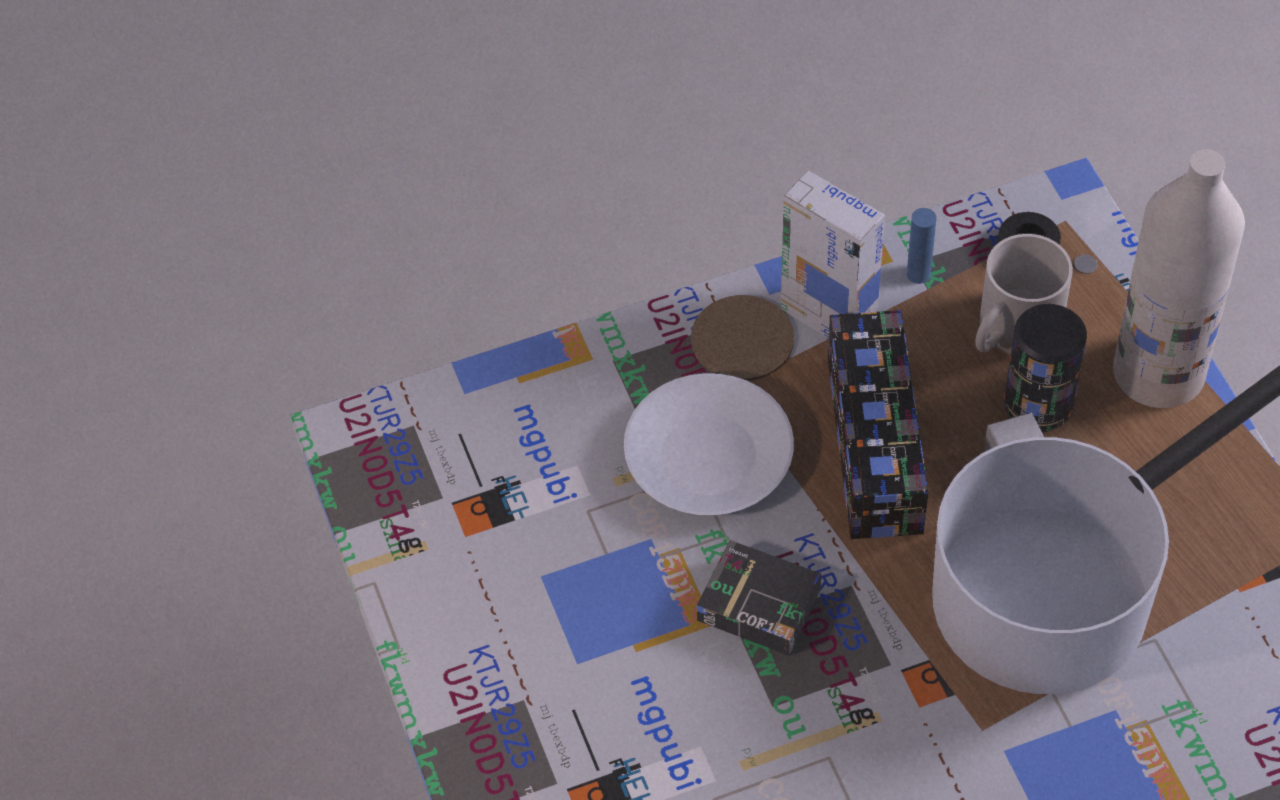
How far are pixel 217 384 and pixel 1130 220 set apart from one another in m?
1.23

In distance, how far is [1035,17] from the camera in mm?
3737

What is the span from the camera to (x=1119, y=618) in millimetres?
2234

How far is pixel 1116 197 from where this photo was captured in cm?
354.9

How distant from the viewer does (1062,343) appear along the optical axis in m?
2.39

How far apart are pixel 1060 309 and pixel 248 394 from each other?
4.397 ft

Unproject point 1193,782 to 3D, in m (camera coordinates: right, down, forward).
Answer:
(0.479, 0.331, 2.273)

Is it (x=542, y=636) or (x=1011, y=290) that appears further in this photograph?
(x=1011, y=290)

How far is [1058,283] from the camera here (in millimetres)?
2530

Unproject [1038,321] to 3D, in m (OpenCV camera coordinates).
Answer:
(0.364, -0.072, 2.404)

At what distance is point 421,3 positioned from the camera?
3.79 metres

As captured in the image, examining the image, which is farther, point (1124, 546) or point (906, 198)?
point (906, 198)

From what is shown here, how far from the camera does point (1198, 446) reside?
2321 mm

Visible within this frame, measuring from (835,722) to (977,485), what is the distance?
0.821 ft

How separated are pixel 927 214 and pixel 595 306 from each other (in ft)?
3.31

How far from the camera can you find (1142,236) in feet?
7.68

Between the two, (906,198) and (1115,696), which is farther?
(906,198)
